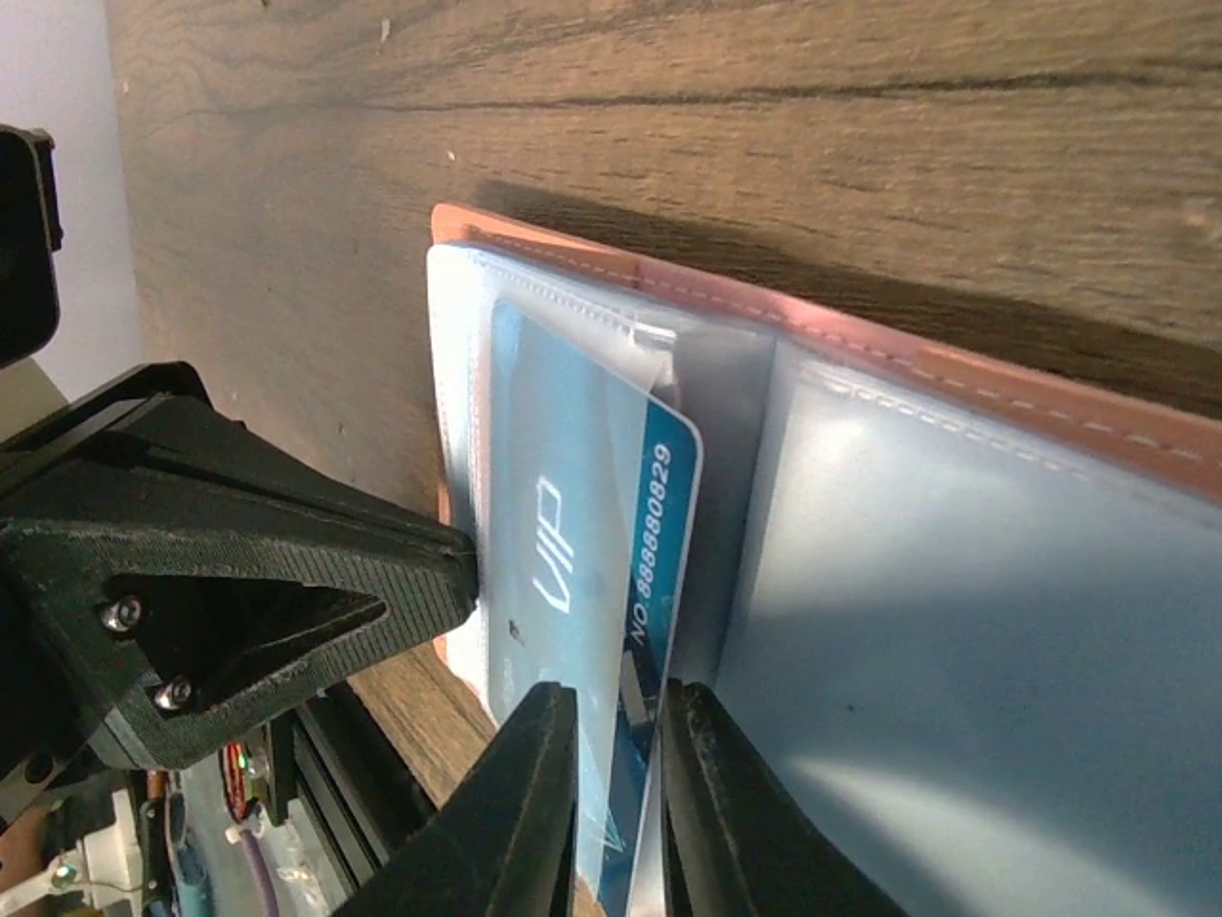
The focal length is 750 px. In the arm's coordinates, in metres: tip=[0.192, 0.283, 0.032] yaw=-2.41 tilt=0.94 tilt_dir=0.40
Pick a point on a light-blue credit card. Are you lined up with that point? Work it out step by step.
Light-blue credit card: pixel (571, 556)
Where the gripper would land, going straight down: (638, 720)
Error right in the picture ≈ -0.015 m
Error up in the picture ≈ 0.018 m
Picture right, in the arm's axes = (cos(yaw), sin(yaw)) = (cos(-2.41), sin(-2.41)) = (-0.744, -0.668)
Picture up, in the arm's axes = (-sin(yaw), cos(yaw)) = (0.668, -0.744)
Move = error right × picture right + error up × picture up = -0.015 × (-0.744, -0.668) + 0.018 × (0.668, -0.744) = (0.023, -0.003) m
Goal = tip + move = (0.192, 0.283) + (0.023, -0.003) = (0.215, 0.280) m
Distance to move = √(0.023² + (-0.003)²) = 0.023 m
Lined up (within 0.02 m)? 0.023 ≥ 0.02, so no
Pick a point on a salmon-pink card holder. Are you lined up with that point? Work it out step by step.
Salmon-pink card holder: pixel (917, 354)
Where the gripper would land, going straight down: (638, 720)
Error right in the picture ≈ 0.026 m
Error up in the picture ≈ 0.047 m
Picture right, in the arm's axes = (cos(yaw), sin(yaw)) = (cos(-2.41), sin(-2.41)) = (-0.744, -0.668)
Picture up, in the arm's axes = (-sin(yaw), cos(yaw)) = (0.668, -0.744)
Move = error right × picture right + error up × picture up = 0.026 × (-0.744, -0.668) + 0.047 × (0.668, -0.744) = (0.012, -0.052) m
Goal = tip + move = (0.192, 0.283) + (0.012, -0.052) = (0.204, 0.231) m
Distance to move = √(0.012² + (-0.052)²) = 0.053 m
Lined up (within 0.02 m)? 0.053 ≥ 0.02, so no
